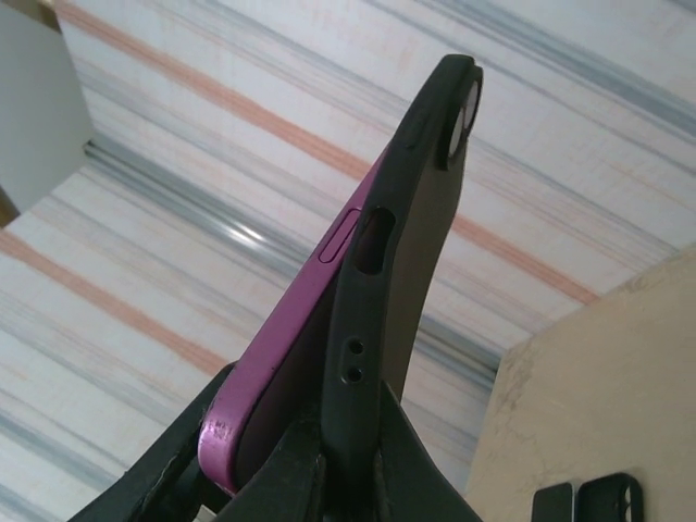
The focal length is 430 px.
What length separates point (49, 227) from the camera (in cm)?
80.6

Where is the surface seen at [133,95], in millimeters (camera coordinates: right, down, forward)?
(-369, -284, 739)

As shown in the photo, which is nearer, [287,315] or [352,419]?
[352,419]

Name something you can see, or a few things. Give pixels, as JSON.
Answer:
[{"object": "phone case", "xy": [419, 218]}]

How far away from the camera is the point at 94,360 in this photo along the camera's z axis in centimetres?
71.1

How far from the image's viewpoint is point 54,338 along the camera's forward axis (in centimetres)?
71.4

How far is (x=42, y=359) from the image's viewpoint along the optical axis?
0.695m

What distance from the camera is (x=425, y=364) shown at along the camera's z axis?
836mm

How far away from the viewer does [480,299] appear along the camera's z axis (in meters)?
0.732

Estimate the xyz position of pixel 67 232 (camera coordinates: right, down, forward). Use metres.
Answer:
(-0.529, -0.050, 0.810)

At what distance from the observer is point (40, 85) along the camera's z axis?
1.395 m

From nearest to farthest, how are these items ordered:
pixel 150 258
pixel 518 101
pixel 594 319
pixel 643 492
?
1. pixel 643 492
2. pixel 518 101
3. pixel 594 319
4. pixel 150 258

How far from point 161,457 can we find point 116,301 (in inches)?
30.81

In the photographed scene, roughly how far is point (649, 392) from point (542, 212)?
232mm

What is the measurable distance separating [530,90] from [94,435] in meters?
0.766

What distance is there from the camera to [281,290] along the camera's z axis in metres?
0.846

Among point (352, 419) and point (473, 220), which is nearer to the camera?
point (352, 419)

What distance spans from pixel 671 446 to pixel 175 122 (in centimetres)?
79.8
